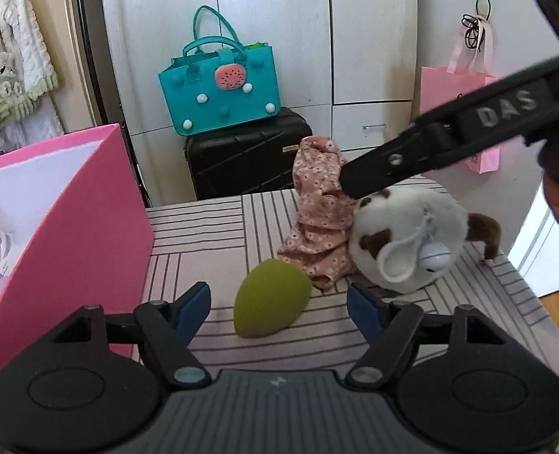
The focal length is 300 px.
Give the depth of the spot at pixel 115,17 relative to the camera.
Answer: Roughly 64.0 cm from the viewpoint.
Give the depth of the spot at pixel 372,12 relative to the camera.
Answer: Roughly 78.3 cm from the viewpoint.
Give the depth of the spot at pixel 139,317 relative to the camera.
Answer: Roughly 8.9 cm from the viewpoint.
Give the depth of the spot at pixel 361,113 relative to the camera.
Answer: Roughly 102.1 cm from the viewpoint.
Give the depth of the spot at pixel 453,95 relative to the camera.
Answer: Roughly 69.9 cm from the viewpoint.
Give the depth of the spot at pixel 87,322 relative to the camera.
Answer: Roughly 7.5 cm from the viewpoint.
